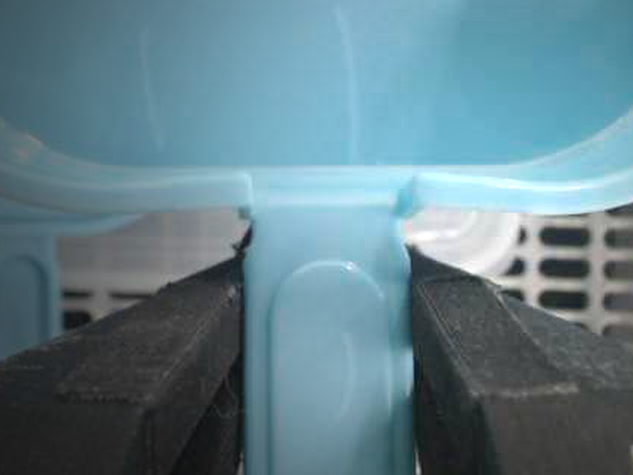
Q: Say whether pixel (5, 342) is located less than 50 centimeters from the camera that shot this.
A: yep
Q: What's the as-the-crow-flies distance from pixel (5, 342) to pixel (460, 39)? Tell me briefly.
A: Best guess: 21.6 centimeters.
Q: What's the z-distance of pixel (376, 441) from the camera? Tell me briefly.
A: Depth: 13.6 centimeters.
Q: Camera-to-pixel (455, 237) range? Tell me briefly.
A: 34.2 centimeters or so.
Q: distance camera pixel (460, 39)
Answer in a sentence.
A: I'd say 17.7 centimeters.
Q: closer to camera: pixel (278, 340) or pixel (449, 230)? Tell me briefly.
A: Pixel (278, 340), it seems.
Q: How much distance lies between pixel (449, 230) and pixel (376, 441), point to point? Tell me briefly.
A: Estimated: 21.2 centimeters.
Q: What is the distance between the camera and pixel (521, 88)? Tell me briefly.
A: 17.6 centimeters from the camera.
